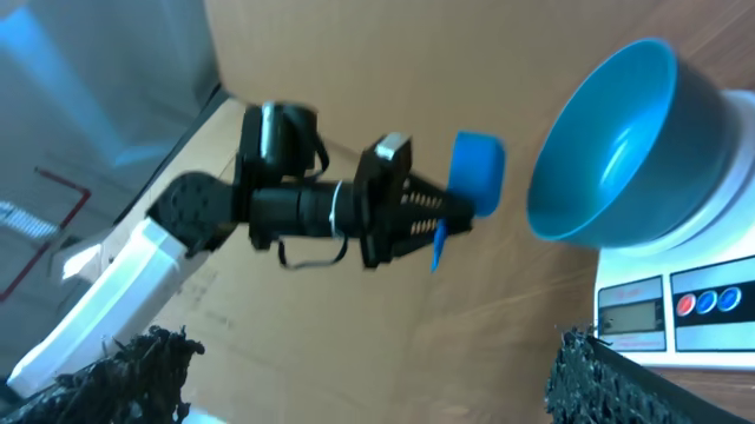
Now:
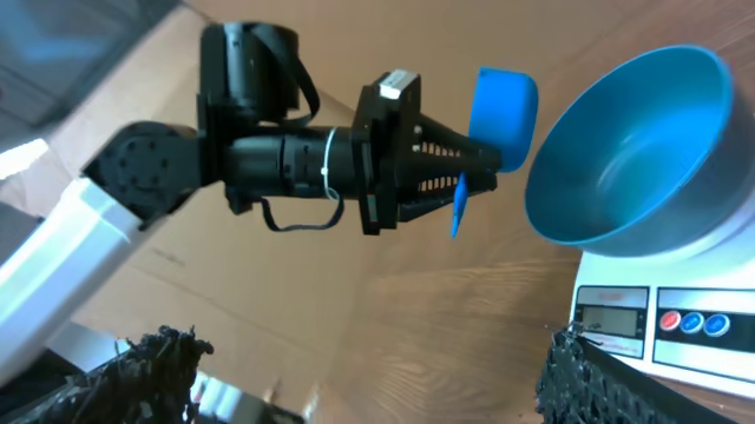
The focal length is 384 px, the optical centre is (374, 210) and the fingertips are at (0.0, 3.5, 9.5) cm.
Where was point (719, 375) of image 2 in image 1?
[743, 350]
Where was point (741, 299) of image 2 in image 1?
[748, 267]
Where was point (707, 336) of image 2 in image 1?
[722, 312]
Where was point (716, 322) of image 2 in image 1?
[729, 296]
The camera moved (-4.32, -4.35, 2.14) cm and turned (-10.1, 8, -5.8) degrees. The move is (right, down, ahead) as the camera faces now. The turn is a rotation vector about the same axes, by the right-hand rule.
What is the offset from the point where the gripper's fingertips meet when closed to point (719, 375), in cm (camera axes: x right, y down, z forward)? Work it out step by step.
In image 1: (743, 350)
Lens distortion: small
Corrected for the turn = (743, 350) rotated by (10.1, -8, 5.8) degrees = (627, 295)
Disparity in x = 627 - 719 = -92 px
Pixels from centre = 627 - 374 = 253 px
Depth = (focal length * move right - pixels from centre * move ahead) / disparity = (384 * (-4.32) - 253 * 2.14) / (-92) = (-1658.88 - 541.42) / (-92) = -2200.3 / (-92) = 23.9 cm
Right of the camera: about 21.7 cm
Down from the camera: about 10.4 cm
Offset = (right, down, depth) - fingertips = (21.7, 10.4, 23.9) - (0.0, 3.5, 9.5) = (21.7, 6.9, 14.4) cm
Between the fingers? no
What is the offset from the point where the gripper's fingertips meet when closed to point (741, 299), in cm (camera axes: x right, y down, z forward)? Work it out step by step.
In image 1: (748, 267)
Lens distortion: small
Corrected for the turn = (748, 267) rotated by (10.1, -8, 5.8) degrees = (647, 227)
Disparity in x = 647 - 741 = -94 px
Pixels from centre = 647 - 374 = 273 px
Depth = (focal length * move right - pixels from centre * move ahead) / disparity = (384 * (-4.32) - 273 * 2.14) / (-94) = (-1658.88 - 584.22) / (-94) = -2243.1 / (-94) = 23.9 cm
Right of the camera: about 23.1 cm
Down from the camera: about 5.6 cm
Offset = (right, down, depth) - fingertips = (23.1, 5.6, 23.9) - (0.0, 3.5, 9.5) = (23.1, 2.1, 14.4) cm
Between the fingers? no
